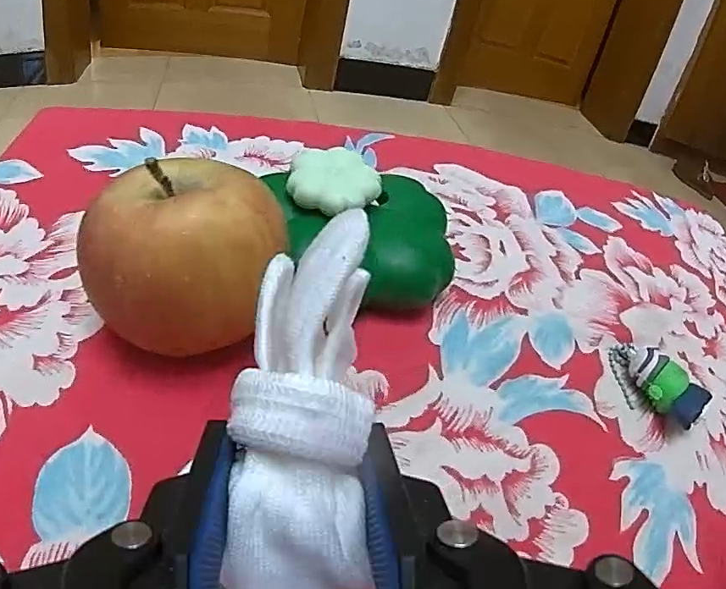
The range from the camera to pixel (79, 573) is 5.9 cm.
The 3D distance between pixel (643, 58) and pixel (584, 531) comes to 228.3 cm.
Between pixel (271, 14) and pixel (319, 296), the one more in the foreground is pixel (319, 296).
